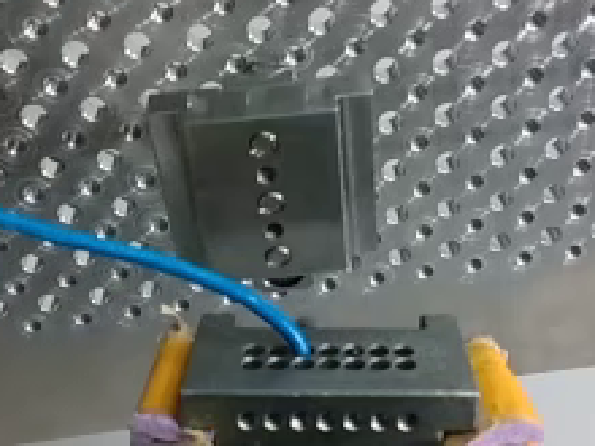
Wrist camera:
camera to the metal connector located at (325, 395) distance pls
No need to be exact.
Approx. 0.12 m
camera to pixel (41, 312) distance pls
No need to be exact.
Approx. 0.33 m
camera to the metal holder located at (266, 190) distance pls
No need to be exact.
Approx. 0.17 m
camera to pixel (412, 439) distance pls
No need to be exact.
Approx. 0.12 m
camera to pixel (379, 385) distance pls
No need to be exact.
Approx. 0.12 m
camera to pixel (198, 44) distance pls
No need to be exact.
Approx. 0.27 m
